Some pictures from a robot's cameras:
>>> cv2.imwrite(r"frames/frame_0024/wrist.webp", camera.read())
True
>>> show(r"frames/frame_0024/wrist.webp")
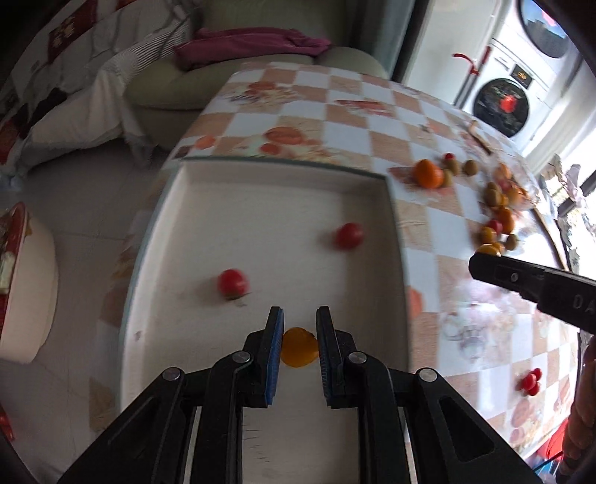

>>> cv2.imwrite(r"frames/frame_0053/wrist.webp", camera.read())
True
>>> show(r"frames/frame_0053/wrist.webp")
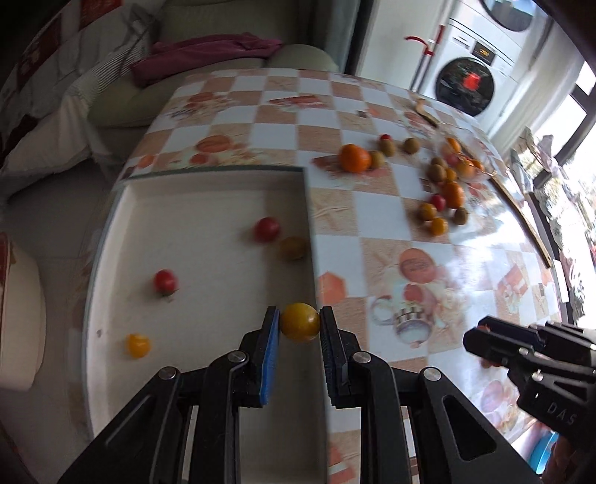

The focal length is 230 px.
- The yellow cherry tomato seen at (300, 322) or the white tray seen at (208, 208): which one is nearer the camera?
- the yellow cherry tomato
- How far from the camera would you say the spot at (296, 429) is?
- 15.0 cm
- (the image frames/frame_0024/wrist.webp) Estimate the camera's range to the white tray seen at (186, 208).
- 20.8 cm
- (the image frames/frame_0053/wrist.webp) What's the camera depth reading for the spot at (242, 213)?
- 23.0 cm
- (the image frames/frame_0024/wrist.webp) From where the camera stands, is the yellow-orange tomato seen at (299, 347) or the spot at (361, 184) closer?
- the yellow-orange tomato seen at (299, 347)
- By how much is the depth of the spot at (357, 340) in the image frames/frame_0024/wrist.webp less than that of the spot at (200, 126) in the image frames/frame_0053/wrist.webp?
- 12.2 cm
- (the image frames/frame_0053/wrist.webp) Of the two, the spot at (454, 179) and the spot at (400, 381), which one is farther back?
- the spot at (454, 179)
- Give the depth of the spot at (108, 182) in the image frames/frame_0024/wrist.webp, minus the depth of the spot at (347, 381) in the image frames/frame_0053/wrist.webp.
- 84.2 cm
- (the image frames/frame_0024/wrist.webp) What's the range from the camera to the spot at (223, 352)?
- 15.8 cm
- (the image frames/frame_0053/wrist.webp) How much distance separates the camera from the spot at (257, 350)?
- 8.0 cm
